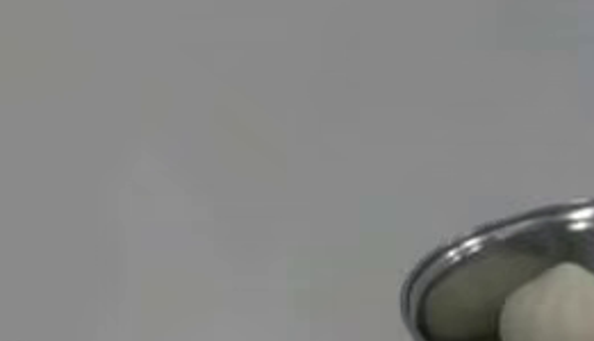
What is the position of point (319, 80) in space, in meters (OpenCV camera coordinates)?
(0.016, -0.076, 0.655)

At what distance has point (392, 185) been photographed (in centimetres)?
68.7

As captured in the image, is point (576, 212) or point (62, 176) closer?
point (576, 212)

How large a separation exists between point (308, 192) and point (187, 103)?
132 millimetres

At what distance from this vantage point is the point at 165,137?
636mm

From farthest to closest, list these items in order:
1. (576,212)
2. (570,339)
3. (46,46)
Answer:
(46,46) > (576,212) > (570,339)

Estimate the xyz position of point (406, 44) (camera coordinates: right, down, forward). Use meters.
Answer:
(0.088, -0.106, 0.664)

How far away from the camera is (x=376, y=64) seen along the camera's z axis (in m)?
0.662

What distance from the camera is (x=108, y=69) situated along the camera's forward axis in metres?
0.614

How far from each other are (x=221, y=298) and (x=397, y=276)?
16.0cm

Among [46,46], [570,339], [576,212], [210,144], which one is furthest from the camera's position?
[210,144]

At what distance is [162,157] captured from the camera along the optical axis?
0.640 metres

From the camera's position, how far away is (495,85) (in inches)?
27.03

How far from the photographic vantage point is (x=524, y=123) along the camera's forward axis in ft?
2.295

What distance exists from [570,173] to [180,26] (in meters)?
0.367

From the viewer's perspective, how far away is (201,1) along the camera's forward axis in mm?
620

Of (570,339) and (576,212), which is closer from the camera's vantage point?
(570,339)

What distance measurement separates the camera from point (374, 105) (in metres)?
0.669

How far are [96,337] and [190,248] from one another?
11.9cm

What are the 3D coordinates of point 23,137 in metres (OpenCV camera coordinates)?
(-0.233, -0.029, 0.610)

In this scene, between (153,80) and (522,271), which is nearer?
(522,271)

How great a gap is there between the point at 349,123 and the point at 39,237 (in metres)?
0.287

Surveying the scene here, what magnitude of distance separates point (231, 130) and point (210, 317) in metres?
0.172
